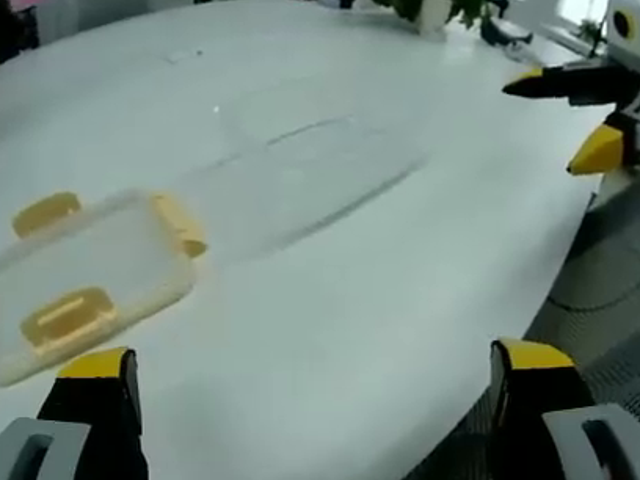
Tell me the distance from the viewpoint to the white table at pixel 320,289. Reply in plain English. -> 20.6 centimeters from the camera.
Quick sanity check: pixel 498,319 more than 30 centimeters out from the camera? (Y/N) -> N
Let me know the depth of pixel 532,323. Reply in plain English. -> Depth: 19.8 centimeters.
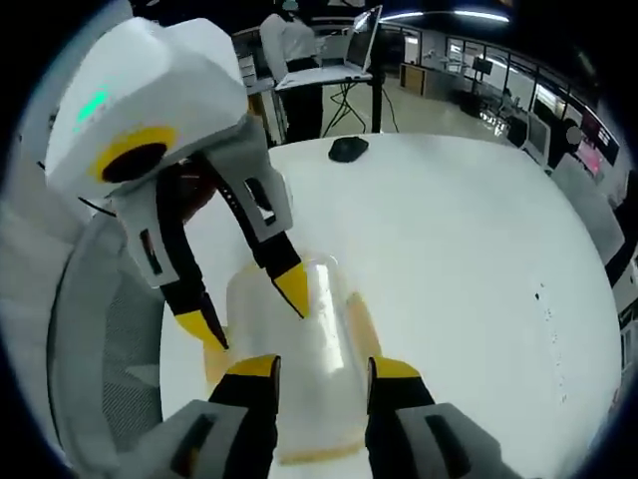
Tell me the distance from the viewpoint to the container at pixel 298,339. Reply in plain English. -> 22.3 centimeters from the camera.
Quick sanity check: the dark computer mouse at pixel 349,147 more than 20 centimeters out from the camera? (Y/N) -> Y
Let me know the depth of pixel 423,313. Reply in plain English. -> Depth: 22.3 centimeters.
